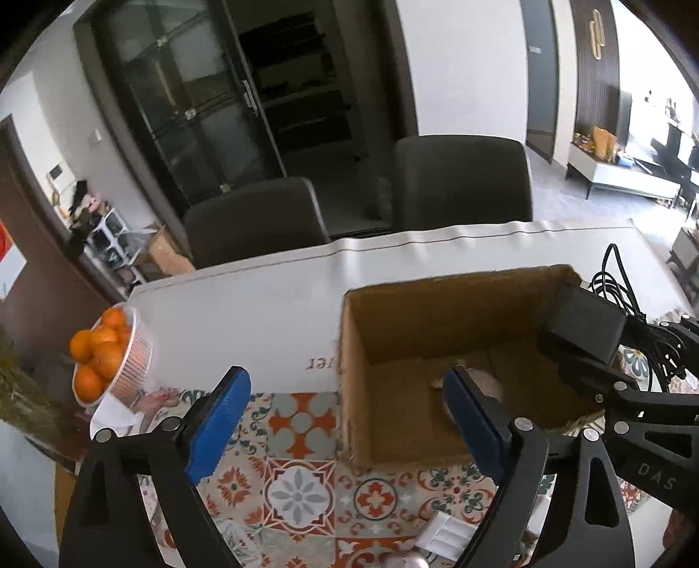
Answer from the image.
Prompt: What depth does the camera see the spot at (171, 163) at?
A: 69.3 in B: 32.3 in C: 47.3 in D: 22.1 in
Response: C

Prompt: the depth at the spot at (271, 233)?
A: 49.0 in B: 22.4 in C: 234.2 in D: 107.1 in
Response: B

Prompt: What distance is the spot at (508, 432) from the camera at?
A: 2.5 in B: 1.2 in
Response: A

